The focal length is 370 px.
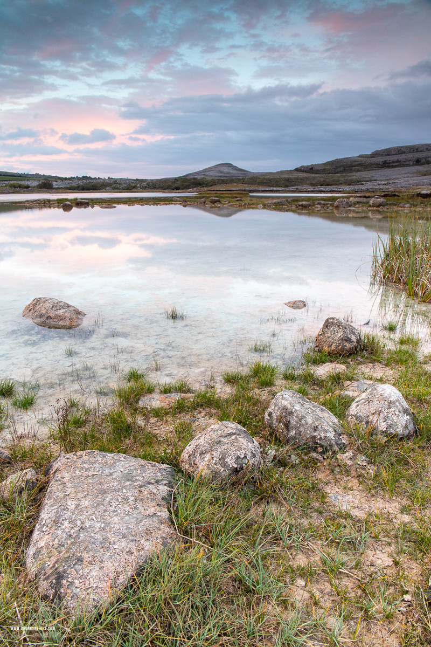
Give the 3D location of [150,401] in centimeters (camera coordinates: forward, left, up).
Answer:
(408, 71, -86)

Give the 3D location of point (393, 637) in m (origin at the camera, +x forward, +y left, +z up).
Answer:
(1.77, -0.85, -1.49)

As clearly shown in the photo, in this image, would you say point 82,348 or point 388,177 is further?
point 388,177

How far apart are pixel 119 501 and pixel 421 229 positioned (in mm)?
9302

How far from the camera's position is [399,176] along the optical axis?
2667 inches

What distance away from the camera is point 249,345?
18.4 ft

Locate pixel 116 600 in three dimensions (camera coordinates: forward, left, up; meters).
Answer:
(1.77, 0.47, -1.32)

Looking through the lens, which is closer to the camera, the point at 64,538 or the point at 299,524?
the point at 64,538

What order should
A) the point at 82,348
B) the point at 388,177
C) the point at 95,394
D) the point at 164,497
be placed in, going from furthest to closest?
1. the point at 388,177
2. the point at 82,348
3. the point at 95,394
4. the point at 164,497

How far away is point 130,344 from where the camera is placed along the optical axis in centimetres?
568

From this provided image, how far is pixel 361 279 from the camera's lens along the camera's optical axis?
32.7 feet

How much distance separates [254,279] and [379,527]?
769cm

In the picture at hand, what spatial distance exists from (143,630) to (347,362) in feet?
13.2

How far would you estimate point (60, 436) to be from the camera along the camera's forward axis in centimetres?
331

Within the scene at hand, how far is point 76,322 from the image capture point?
6.53m

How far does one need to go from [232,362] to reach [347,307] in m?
3.58

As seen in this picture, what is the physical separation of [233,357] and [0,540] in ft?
11.4

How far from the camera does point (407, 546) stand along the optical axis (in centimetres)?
222

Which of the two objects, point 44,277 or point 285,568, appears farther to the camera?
point 44,277

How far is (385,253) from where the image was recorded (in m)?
9.52

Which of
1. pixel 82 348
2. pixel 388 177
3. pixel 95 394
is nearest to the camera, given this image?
pixel 95 394

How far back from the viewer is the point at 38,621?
1.65 m

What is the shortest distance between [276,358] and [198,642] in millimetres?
3787
